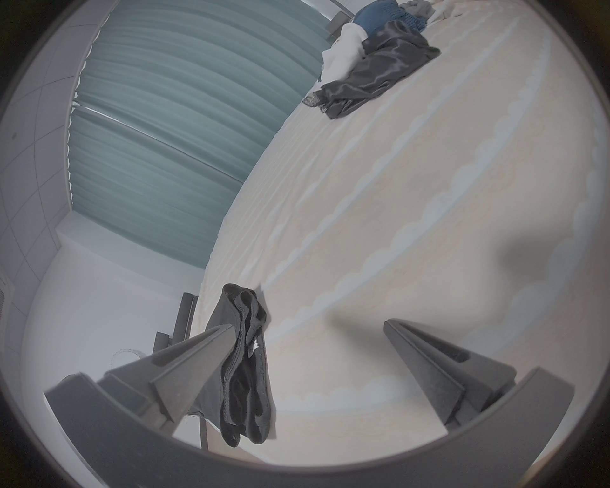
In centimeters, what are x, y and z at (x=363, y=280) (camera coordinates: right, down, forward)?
(4.3, 2.6, 11.5)

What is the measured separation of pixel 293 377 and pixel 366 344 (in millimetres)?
82

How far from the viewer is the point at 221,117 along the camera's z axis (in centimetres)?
111.0

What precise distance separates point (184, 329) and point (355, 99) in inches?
102.19

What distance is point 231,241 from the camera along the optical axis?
23.70 inches

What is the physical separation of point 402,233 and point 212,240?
7.566 ft

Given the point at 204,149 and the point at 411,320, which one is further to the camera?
the point at 204,149

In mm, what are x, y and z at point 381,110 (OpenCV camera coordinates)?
(101, -175, 166)

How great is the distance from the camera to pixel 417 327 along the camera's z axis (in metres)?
0.07

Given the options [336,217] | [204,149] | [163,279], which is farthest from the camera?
[163,279]

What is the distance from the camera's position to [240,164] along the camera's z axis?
4.740 feet

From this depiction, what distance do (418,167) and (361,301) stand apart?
0.11m

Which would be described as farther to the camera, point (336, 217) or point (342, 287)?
point (336, 217)

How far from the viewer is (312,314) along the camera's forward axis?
5.55 inches

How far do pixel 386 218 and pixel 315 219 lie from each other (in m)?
0.09

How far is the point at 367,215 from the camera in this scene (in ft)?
0.44

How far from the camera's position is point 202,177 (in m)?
1.44

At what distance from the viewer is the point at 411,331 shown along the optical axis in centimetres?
7.0

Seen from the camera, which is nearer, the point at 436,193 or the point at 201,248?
the point at 436,193

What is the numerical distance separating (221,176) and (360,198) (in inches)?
68.05

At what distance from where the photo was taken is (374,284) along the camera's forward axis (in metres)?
0.11

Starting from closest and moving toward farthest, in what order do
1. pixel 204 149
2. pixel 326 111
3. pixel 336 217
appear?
pixel 336 217 < pixel 326 111 < pixel 204 149

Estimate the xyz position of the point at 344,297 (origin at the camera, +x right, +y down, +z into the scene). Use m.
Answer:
(0.031, 0.041, 0.122)
